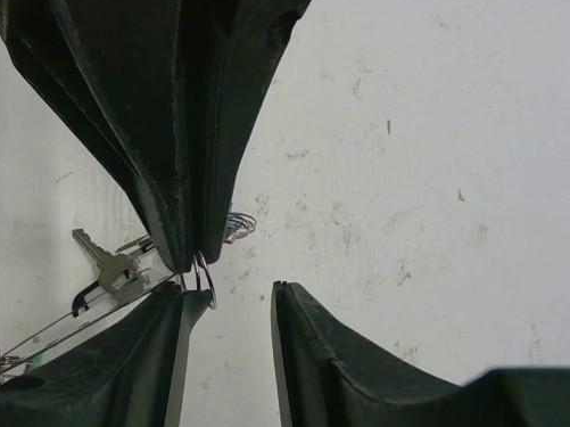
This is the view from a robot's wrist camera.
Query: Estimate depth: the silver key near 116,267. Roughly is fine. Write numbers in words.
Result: Three hundred twenty-two millimetres.
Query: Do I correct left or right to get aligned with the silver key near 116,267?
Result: Left.
